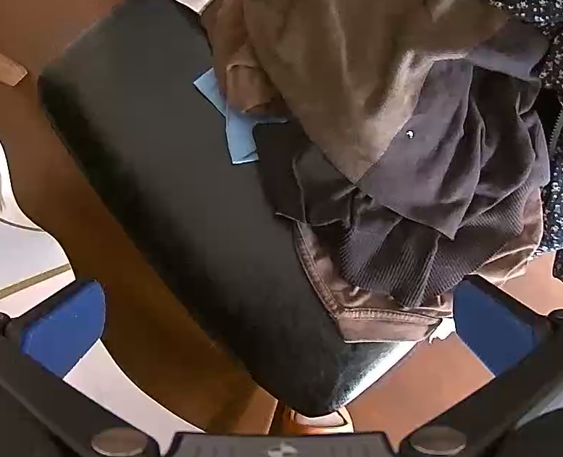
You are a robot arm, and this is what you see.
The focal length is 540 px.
### How far back from the lens is the point at (319,224)? Answer in a sentence.
Its depth is about 40.5 cm.

### Depth of the point at (186,58) from the viewer? Tell me briefly.
40.8 cm or so.

### The point at (551,371) is it farther from camera than the point at (317,141)?
no

### What is the distance between the point at (551,371) and the point at (319,224), measured point to point? Answer in a sentence.
I'd say 32.9 cm.

### Camera-to-point at (493,161) range? Tell me briefly.
40.2 cm or so.

### Judging from the image, how far is the point at (493,161) from the point at (358,126)? Answer in a sentence.
The distance is about 12.3 cm.

### Would you say the point at (358,126) lies more than 20 cm from where the camera is?
yes

### 20 cm: is the point at (45,88) farther than that from the camera?
yes

